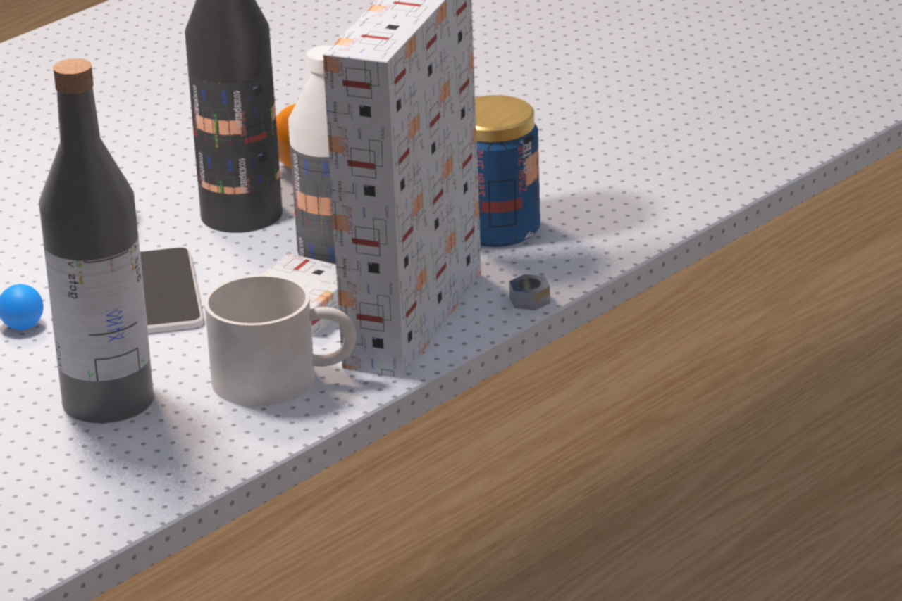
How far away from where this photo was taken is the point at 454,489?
3747mm

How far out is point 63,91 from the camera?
7.362 ft

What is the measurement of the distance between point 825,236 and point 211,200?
1.85 m

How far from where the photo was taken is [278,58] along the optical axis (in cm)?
299.0

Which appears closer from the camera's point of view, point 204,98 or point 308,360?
point 308,360

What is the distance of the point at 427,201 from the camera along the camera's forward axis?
7.876 ft

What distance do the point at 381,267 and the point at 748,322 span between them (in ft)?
5.93

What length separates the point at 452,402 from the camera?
3.94 m

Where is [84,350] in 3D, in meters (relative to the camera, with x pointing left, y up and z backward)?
(0.294, -0.040, -2.328)

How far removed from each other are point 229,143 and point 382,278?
304mm

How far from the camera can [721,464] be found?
3777mm

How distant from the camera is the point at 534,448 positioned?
3827 millimetres

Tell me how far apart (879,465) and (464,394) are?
577mm

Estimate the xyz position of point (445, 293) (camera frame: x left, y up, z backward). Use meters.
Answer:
(0.005, 0.006, -2.476)

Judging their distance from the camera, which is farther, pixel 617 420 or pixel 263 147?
pixel 617 420

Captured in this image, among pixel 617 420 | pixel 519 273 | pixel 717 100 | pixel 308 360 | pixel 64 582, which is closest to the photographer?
pixel 64 582

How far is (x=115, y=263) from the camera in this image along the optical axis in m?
2.30
